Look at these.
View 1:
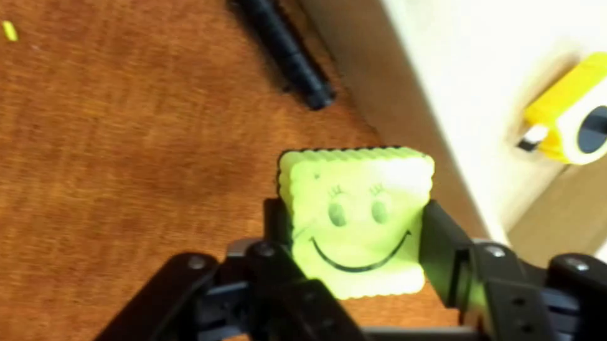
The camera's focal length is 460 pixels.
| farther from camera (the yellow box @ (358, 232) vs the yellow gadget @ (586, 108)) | the yellow gadget |
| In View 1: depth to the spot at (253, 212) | 222 mm |
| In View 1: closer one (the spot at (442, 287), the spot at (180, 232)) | the spot at (442, 287) |
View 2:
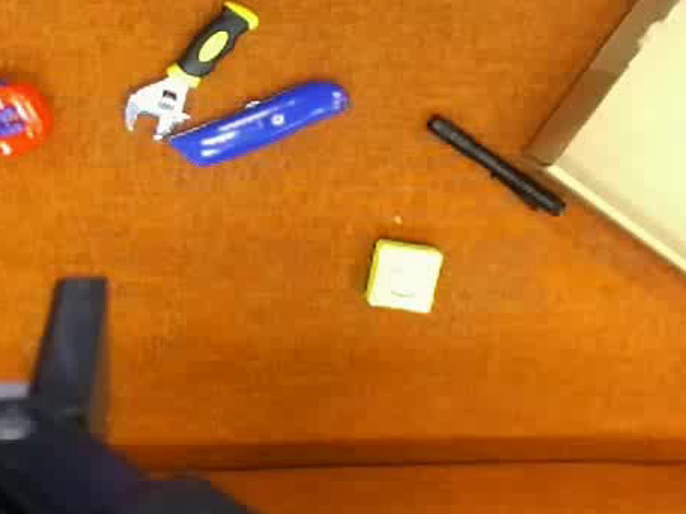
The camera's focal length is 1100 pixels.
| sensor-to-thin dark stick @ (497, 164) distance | 891 mm |
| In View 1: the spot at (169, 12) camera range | 178 mm |
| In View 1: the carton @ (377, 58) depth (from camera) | 188 mm |
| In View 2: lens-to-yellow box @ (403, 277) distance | 914 mm |
